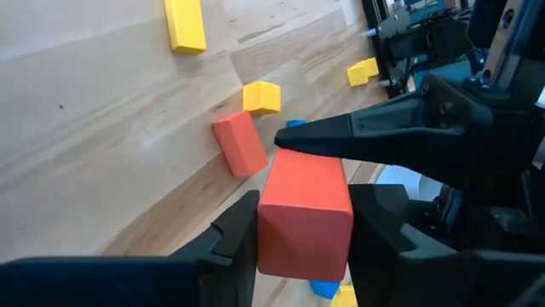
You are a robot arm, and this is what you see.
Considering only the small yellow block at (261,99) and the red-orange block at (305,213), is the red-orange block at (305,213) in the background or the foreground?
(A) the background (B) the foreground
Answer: B
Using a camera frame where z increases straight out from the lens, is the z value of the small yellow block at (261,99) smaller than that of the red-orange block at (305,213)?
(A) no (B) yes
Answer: A
